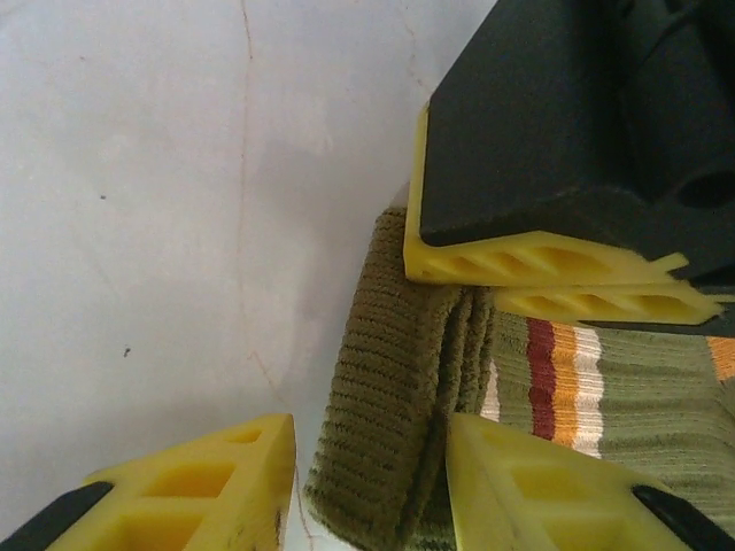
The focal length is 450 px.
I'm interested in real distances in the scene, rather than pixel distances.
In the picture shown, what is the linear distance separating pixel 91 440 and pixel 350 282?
0.07 meters

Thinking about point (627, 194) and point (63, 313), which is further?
point (63, 313)

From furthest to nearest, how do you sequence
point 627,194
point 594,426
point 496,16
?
point 594,426, point 496,16, point 627,194

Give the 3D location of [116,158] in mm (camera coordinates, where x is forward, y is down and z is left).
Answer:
(102, -27, 57)

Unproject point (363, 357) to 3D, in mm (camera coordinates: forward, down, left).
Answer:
(102, 18, 0)

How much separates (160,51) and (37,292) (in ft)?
0.21

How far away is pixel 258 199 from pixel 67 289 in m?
0.05

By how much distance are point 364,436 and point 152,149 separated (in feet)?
0.27

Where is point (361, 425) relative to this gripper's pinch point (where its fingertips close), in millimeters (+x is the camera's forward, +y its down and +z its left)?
(3, -2, 2)

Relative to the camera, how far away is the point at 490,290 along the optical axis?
0.324 ft

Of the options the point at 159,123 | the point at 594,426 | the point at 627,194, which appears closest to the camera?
the point at 627,194

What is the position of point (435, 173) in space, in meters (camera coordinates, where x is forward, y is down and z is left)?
(0.083, -0.019, -0.013)

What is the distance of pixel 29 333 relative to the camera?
3.64 inches

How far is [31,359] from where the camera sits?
0.09 m

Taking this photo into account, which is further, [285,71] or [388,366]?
[285,71]

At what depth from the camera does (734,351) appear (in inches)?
6.66

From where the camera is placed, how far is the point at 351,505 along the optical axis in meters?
0.09

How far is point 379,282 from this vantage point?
0.11m

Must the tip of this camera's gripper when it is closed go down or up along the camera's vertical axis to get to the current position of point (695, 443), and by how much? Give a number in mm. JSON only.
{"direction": "down", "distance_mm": 25}

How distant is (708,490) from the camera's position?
15.8 cm

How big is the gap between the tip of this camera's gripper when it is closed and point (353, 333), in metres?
0.02

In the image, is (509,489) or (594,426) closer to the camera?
(509,489)

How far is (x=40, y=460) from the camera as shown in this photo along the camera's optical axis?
0.299 ft

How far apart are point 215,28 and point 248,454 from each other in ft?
0.34

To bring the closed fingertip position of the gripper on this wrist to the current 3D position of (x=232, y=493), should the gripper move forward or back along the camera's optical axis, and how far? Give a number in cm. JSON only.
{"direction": "back", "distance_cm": 3.1}

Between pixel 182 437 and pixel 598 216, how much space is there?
9.5 cm

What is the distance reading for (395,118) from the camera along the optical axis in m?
0.13
